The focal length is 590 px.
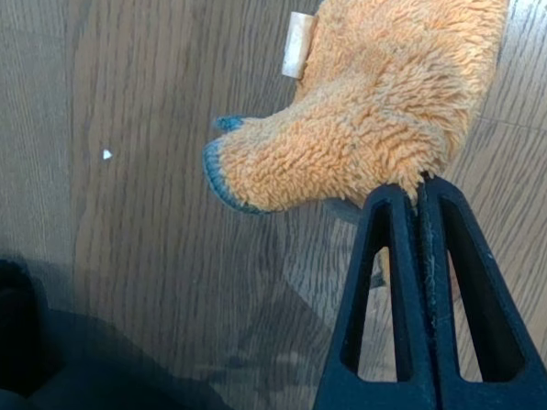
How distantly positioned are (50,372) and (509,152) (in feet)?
1.52

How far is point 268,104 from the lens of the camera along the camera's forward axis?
1.453ft

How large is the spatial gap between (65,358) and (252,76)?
12.94 inches

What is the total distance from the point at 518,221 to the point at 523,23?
15.0cm

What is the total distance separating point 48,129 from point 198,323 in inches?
7.91

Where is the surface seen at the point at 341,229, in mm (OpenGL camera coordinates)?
(54, -20, -470)

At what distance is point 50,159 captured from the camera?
498mm

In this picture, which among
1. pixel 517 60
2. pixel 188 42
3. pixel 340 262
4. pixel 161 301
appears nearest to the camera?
pixel 517 60

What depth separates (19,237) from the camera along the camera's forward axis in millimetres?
534

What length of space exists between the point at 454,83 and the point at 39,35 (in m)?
0.40

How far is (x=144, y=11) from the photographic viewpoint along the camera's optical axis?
1.427ft

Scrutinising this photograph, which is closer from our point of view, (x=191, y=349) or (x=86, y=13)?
(x=86, y=13)

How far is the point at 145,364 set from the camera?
56.4 cm

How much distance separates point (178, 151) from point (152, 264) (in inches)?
4.22

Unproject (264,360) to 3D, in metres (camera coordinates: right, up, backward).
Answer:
(-0.009, -0.140, -0.536)

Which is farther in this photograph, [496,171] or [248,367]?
[248,367]

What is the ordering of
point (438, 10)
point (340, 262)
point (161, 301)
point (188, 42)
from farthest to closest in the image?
1. point (161, 301)
2. point (340, 262)
3. point (188, 42)
4. point (438, 10)

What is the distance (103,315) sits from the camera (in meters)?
0.55

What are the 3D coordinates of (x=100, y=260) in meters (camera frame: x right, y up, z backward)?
(-0.147, -0.048, -0.528)

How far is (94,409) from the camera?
0.46 m

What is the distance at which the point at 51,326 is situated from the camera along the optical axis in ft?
1.86

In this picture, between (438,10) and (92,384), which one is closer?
(438,10)

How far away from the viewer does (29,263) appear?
0.54 metres
